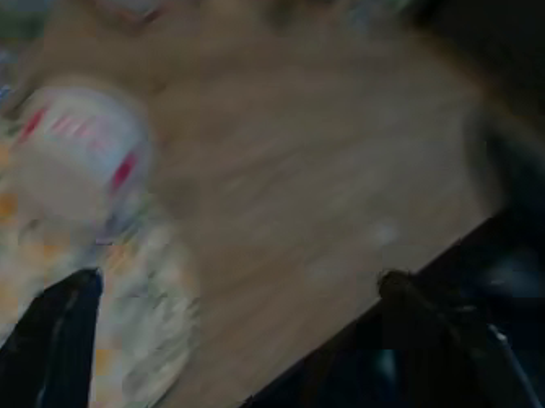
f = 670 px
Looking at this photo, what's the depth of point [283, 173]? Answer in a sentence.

In this image, the depth of point [283, 173] is roughly 17.7 inches.

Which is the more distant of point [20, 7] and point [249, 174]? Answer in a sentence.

Comparing point [249, 174] and point [20, 7], the more distant object is point [249, 174].

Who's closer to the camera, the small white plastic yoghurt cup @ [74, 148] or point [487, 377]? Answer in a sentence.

Of the small white plastic yoghurt cup @ [74, 148] and point [487, 377], the lower depth value goes to point [487, 377].

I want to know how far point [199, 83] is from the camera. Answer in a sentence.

Point [199, 83] lies at roughly 19.1 inches from the camera.

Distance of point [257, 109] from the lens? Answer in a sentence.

Point [257, 109] appears at a camera distance of 19.7 inches.

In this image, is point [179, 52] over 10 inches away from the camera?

Yes

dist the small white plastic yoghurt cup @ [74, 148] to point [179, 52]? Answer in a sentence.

The segment joining the small white plastic yoghurt cup @ [74, 148] and point [179, 52] has a length of 9.6 inches.

